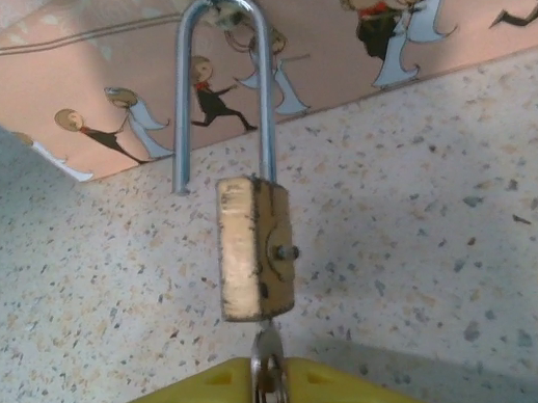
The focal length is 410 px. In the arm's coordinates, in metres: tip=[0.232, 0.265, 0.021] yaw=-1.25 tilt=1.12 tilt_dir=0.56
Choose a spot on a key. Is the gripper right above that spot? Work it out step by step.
Key: pixel (265, 355)
Going straight down, the gripper lands at: (270, 380)
Gap right in the picture ≈ 0.003 m
Gap up in the picture ≈ 0.003 m
Picture right, in the arm's axes = (cos(yaw), sin(yaw)) = (cos(-1.25), sin(-1.25)) = (0.315, -0.949)
Picture up, in the arm's axes = (-sin(yaw), cos(yaw)) = (0.949, 0.315)
Move = gap right × picture right + gap up × picture up = 0.003 × (0.315, -0.949) + 0.003 × (0.949, 0.315) = (0.004, -0.002) m
Target = tip + move = (0.232, 0.265) + (0.004, -0.002) = (0.236, 0.263) m
Distance to move = √(0.004² + (-0.002)²) = 0.004 m
Lined up (within 0.02 m)? 0.004 < 0.02, so yes
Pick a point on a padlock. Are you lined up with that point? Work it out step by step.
Padlock: pixel (254, 250)
Going straight down, the gripper lands at: (270, 380)
Gap right in the picture ≈ 0.012 m (as if seen from straight overhead; perspective puts the point's pixel left of the landing spot)
Gap up in the picture ≈ 0.016 m
Picture right, in the arm's axes = (cos(yaw), sin(yaw)) = (cos(-1.25), sin(-1.25)) = (0.315, -0.949)
Picture up, in the arm's axes = (-sin(yaw), cos(yaw)) = (0.949, 0.315)
Move = gap right × picture right + gap up × picture up = 0.012 × (0.315, -0.949) + 0.016 × (0.949, 0.315) = (0.019, -0.006) m
Target = tip + move = (0.232, 0.265) + (0.019, -0.006) = (0.251, 0.259) m
Distance to move = √(0.019² + (-0.006)²) = 0.01992 m
Lined up (within 0.02 m)? 0.01992 < 0.02, so yes
